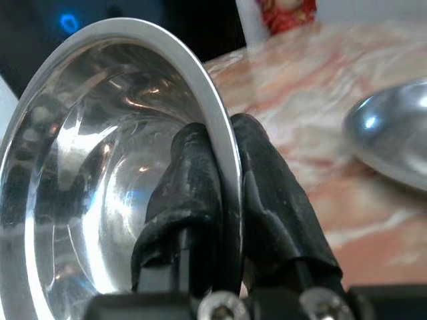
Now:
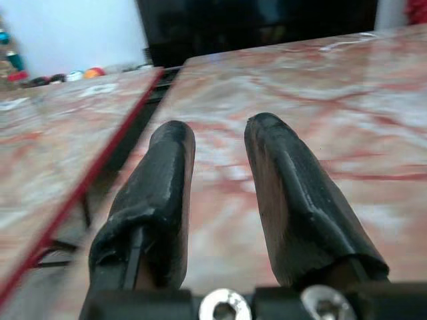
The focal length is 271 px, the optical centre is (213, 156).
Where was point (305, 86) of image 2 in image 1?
hidden
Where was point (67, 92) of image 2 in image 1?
out of view
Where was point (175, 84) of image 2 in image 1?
hidden
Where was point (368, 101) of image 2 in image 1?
hidden
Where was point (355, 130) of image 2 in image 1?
hidden
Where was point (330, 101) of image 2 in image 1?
hidden
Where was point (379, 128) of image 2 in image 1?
hidden
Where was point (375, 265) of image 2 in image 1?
on the gripper
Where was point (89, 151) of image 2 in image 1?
out of view
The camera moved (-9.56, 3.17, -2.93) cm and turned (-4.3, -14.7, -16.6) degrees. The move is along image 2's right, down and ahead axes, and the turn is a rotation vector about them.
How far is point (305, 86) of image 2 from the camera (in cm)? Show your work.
In image 1: hidden, so can't triangulate
Estimated depth ≈ 49.6 cm
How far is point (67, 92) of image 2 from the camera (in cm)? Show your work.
In image 1: out of view, so can't triangulate
Estimated depth ≈ 84.3 cm
